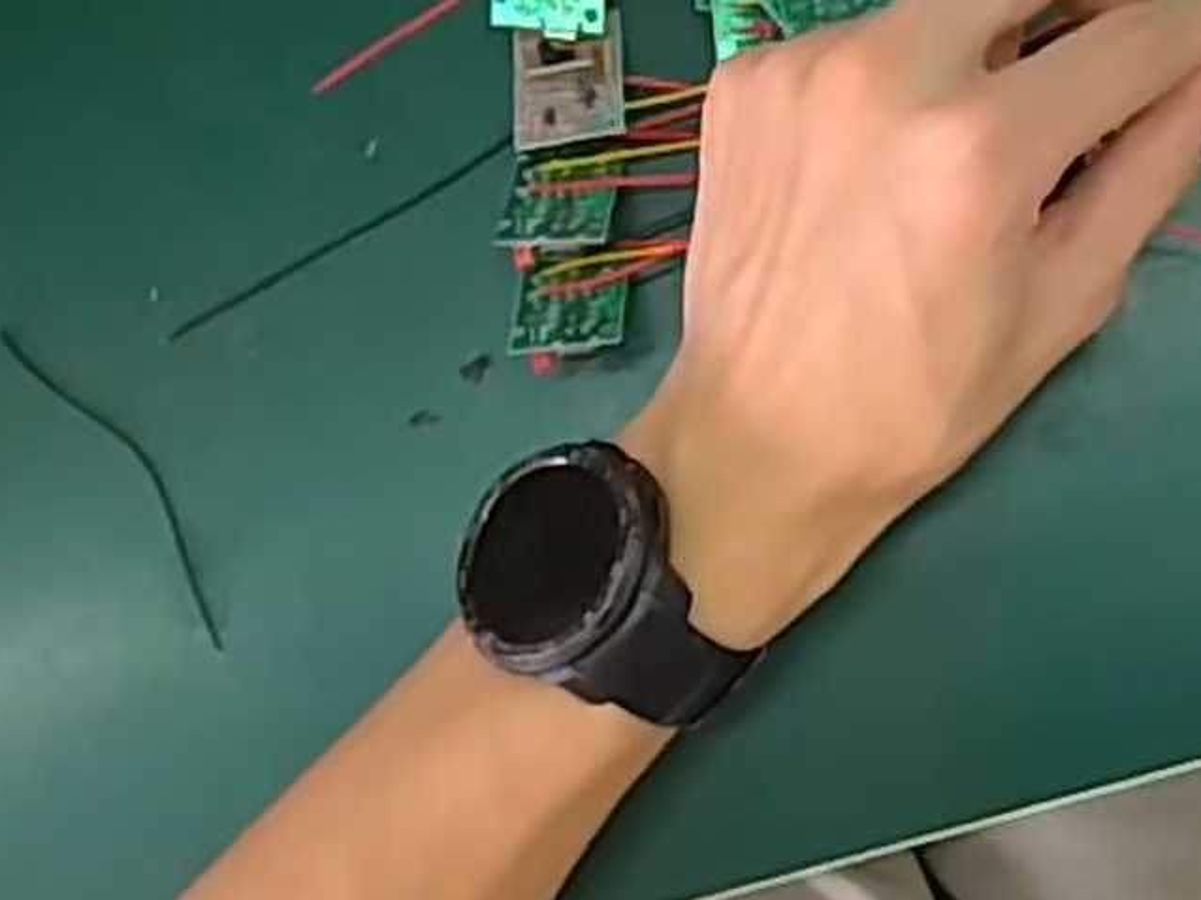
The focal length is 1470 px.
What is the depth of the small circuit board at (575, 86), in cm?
33.8
